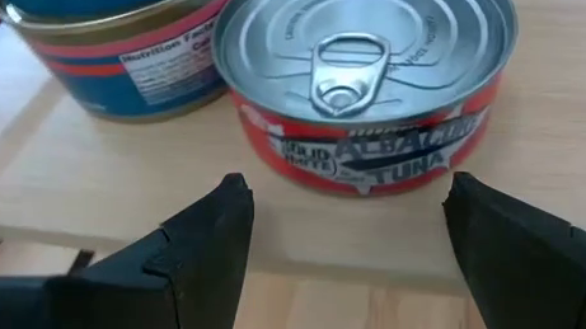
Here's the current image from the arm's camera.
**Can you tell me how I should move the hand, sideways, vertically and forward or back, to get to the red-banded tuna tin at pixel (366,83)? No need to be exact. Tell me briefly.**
Move 0 inches right, 1 inch up and 0 inches forward.

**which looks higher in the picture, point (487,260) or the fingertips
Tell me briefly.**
In the picture, the fingertips appear higher than point (487,260).

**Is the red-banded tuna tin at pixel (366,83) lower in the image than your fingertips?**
No.

